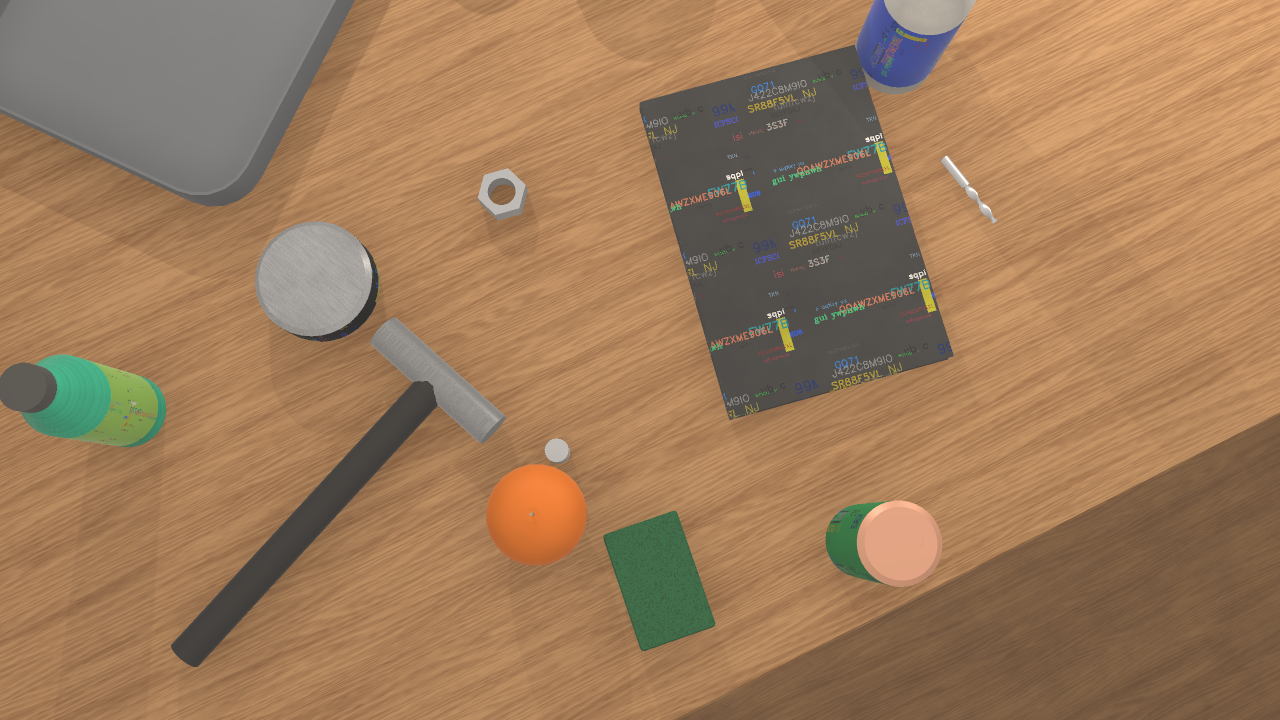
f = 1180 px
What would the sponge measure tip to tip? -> 8 cm
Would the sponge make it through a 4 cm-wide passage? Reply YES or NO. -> NO
